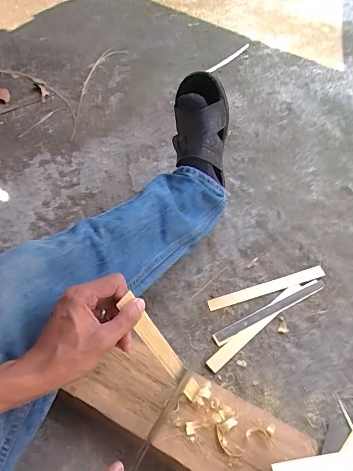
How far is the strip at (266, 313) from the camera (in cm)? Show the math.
Edge pixels: (214, 341), (322, 281)
True size ≈ 22.1 cm
Size in pixels = √((322 − 214)² + (341 − 281)²) = 124 px
Focal length ≈ 370 px
Distance = focal length × true size / size in pixels = 370 × 22.1 / 124 = 65.9 cm
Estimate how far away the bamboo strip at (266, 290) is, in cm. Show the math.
Edge pixels: (207, 306), (323, 270)
True size ≈ 22.4 cm
Size in pixels = √((323 − 207)² + (306 − 270)²) = 121 px
Distance = focal length × true size / size in pixels = 370 × 22.4 / 121 = 68.5 cm
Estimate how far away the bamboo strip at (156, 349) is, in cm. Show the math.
Edge pixels: (122, 297), (195, 397)
True size ≈ 15.2 cm
Size in pixels = √((195 − 122)² + (397 − 297)²) = 124 px
Distance = focal length × true size / size in pixels = 370 × 15.2 / 124 = 45.4 cm
